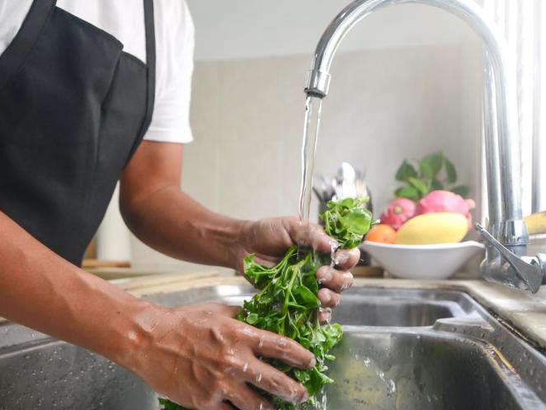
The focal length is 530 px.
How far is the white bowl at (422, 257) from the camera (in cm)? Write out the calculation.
Edge pixels: (361, 249), (483, 248)
True size ≈ 31.9 cm
Size in pixels = √((483 − 361)² + (249 − 248)²) = 122 px
Depth = focal length × true size ÷ size in pixels = 530 × 31.9 ÷ 122 = 138.6 cm
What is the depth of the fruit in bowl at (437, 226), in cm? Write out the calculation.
Edge pixels: (396, 231), (470, 227)
True size ≈ 19.6 cm
Size in pixels = √((470 − 396)² + (231 − 227)²) = 74 px
Depth = focal length × true size ÷ size in pixels = 530 × 19.6 ÷ 74 = 140.4 cm
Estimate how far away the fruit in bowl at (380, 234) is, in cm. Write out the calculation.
Edge pixels: (365, 236), (395, 239)
True size ≈ 8.7 cm
Size in pixels = √((395 − 365)² + (239 − 236)²) = 30 px
Depth = focal length × true size ÷ size in pixels = 530 × 8.7 ÷ 30 = 153.7 cm
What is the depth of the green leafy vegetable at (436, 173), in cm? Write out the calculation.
Edge pixels: (393, 193), (469, 188)
True size ≈ 24.8 cm
Size in pixels = √((469 − 393)² + (193 − 188)²) = 76 px
Depth = focal length × true size ÷ size in pixels = 530 × 24.8 ÷ 76 = 172.9 cm
